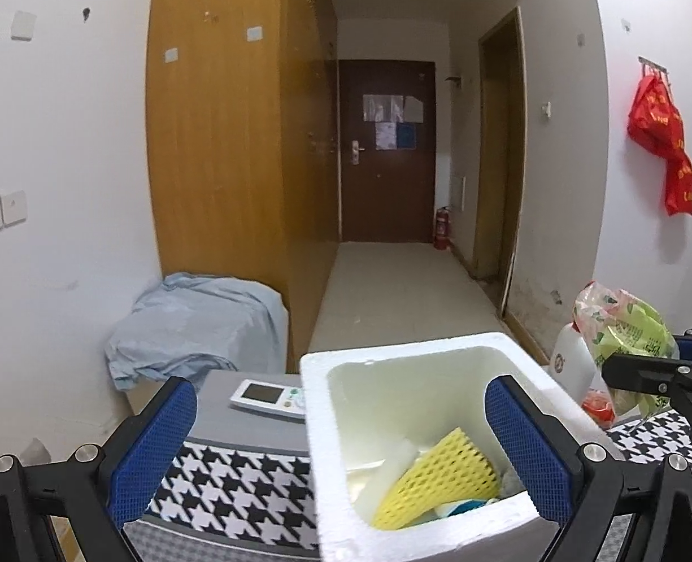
The distance between the lens and point (x=307, y=61) is 1.56 metres.
Going straight from point (x=500, y=348) to point (x=342, y=397) covers 0.14 metres.
Of the two, point (x=402, y=10) and point (x=500, y=348), the farther is point (x=402, y=10).
The camera's distance to point (x=145, y=93) comes out to 1.11 metres.
Of point (x=376, y=116) and point (x=342, y=397), the lower depth value goes to point (x=342, y=397).
Point (x=360, y=2) is at a depth of 2.57 metres.
Straight-line distance, point (x=145, y=93) to point (x=402, y=10): 2.93 metres.
